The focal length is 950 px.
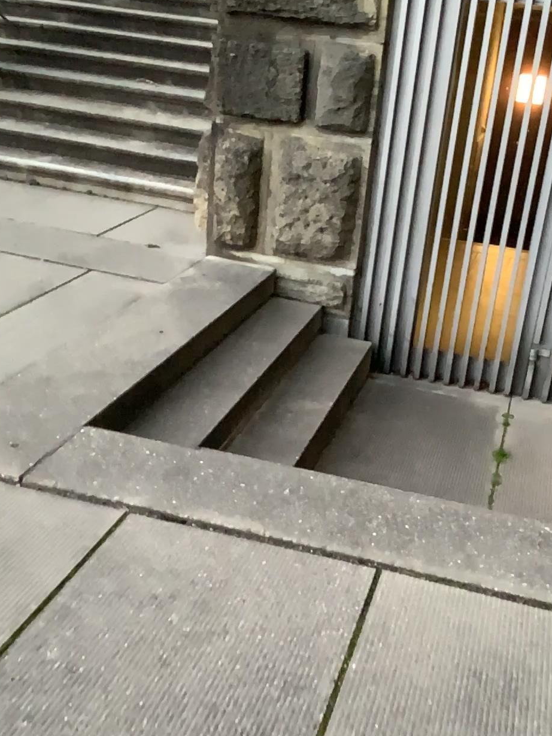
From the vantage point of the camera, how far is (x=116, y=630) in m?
2.26

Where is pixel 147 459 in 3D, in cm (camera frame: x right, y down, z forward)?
(-40, 29, 301)

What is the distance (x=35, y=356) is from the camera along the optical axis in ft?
12.3

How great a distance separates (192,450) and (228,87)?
2512 millimetres

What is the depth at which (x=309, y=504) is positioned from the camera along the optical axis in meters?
2.84

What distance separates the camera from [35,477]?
2.89 meters

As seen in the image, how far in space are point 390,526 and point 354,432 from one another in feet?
5.88

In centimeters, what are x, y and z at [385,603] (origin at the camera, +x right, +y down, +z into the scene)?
(28, 61, 245)

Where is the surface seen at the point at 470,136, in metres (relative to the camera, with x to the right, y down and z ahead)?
(0.97, -1.16, 4.75)

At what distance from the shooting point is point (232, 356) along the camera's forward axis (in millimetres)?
4328

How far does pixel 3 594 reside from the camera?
7.72 feet

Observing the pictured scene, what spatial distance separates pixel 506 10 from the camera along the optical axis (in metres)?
4.53

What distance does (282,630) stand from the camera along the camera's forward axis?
232 cm

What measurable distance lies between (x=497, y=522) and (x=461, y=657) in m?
0.68

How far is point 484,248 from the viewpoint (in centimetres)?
493

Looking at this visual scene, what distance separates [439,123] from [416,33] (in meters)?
0.44
